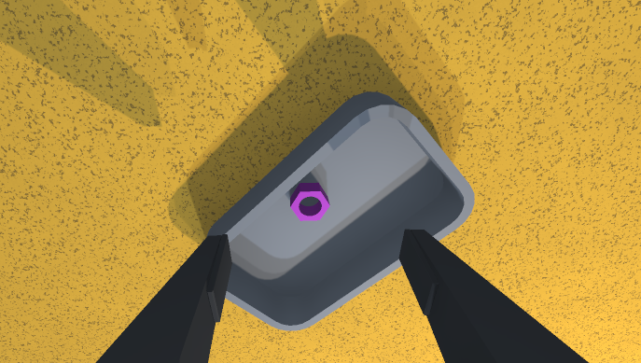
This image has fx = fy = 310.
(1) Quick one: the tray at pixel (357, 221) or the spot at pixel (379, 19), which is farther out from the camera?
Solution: The tray at pixel (357, 221).
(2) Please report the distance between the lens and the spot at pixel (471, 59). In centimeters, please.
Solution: About 15.8 centimeters.
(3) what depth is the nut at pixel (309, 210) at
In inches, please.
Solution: About 7.1 inches.
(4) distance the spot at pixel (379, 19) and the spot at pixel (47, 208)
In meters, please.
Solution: About 0.208 meters.
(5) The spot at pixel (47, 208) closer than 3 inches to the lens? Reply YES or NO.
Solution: NO.
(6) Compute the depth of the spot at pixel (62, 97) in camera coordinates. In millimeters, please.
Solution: About 143 millimeters.
